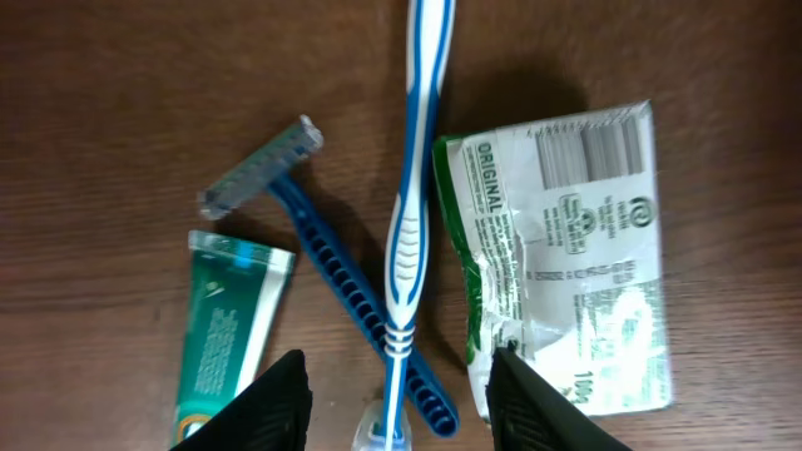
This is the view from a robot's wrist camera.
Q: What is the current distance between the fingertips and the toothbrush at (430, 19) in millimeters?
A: around 98 mm
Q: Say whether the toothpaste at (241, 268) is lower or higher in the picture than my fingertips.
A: higher
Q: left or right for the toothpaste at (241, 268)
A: left
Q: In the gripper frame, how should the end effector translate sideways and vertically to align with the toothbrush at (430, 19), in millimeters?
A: right 9 mm and up 74 mm
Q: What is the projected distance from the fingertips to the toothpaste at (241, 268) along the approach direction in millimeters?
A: around 46 mm
